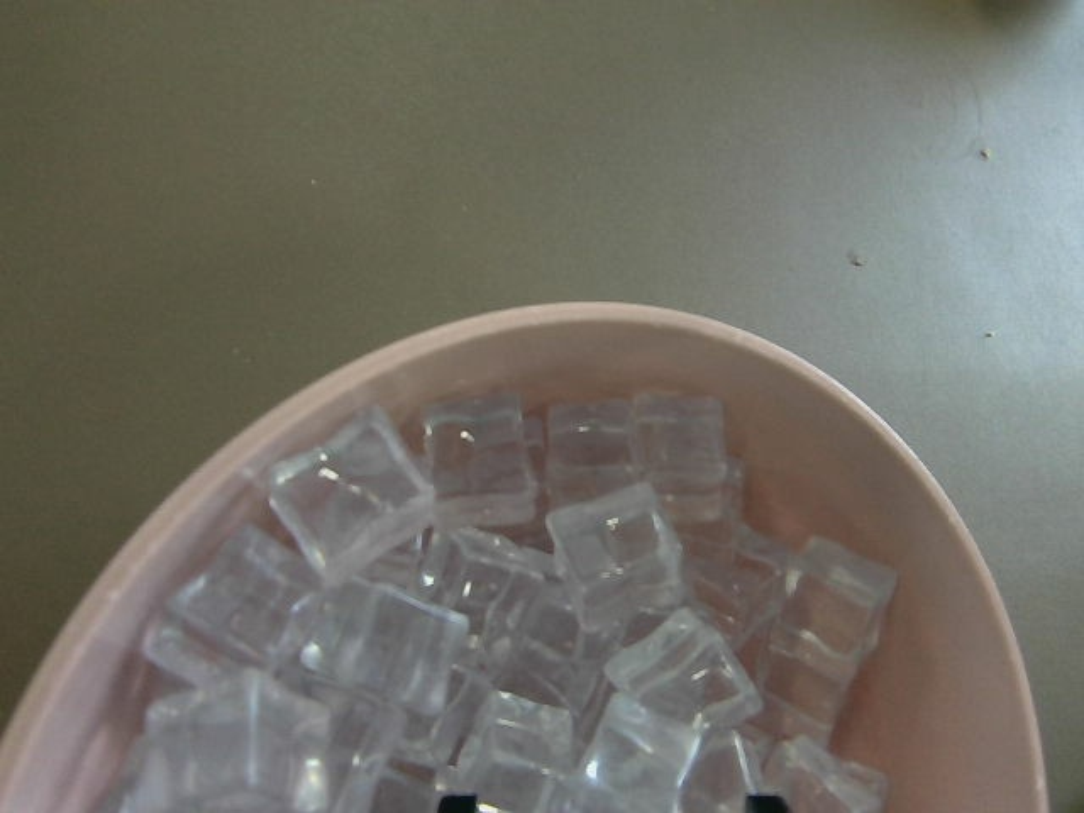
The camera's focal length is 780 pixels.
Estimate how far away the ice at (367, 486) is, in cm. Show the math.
Real size ≈ 2.5 cm
Endpoints: (294, 533), (413, 458)
Size in pixels = sqrt((413 - 294)^2 + (533 - 458)^2) = 141 px
Depth = focal length * real size / size in pixels = 780 * 2.5 / 141 = 13.8 cm
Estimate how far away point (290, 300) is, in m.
0.218
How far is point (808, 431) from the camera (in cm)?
17.4
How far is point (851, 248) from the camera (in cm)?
30.7
